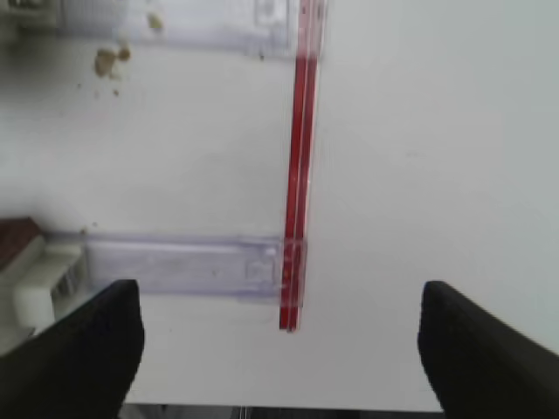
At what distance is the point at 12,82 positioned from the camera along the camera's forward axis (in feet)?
0.660

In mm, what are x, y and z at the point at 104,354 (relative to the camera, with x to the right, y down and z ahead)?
(-40, 36, 97)

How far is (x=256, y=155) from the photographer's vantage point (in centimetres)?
21.7

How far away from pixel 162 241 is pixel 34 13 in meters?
0.120

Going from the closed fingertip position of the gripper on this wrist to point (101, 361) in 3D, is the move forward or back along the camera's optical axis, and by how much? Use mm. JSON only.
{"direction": "back", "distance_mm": 24}

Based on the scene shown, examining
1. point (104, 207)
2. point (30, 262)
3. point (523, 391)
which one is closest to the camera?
point (523, 391)

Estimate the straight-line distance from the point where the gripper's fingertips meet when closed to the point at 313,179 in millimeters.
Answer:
112

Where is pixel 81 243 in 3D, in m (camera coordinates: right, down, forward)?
(-0.105, 0.025, 0.225)

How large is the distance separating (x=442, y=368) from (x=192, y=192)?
15.1 cm

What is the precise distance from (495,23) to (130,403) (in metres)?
0.291

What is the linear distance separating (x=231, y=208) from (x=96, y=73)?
3.57 inches

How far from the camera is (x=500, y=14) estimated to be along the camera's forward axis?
199mm

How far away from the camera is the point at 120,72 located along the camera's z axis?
202mm

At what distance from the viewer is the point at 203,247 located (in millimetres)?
232

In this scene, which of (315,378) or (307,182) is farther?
(315,378)

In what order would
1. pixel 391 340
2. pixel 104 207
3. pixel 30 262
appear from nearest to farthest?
pixel 30 262 → pixel 104 207 → pixel 391 340

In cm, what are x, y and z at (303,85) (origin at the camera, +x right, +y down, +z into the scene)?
(1.0, -5.4, 20.6)

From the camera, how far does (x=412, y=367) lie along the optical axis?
0.862ft

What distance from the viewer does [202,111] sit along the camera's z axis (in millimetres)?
209

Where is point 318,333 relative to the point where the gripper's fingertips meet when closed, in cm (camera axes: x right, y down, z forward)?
(2.2, 4.8, 13.3)

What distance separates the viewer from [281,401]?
0.878 feet

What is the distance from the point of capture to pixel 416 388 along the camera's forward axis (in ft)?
0.879

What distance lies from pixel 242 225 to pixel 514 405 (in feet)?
0.546

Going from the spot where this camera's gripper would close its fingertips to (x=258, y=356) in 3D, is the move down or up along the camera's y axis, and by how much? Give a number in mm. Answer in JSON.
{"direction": "down", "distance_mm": 63}

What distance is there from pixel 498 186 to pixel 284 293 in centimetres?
12.9

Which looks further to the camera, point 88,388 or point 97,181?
point 97,181

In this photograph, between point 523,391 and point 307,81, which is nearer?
point 523,391
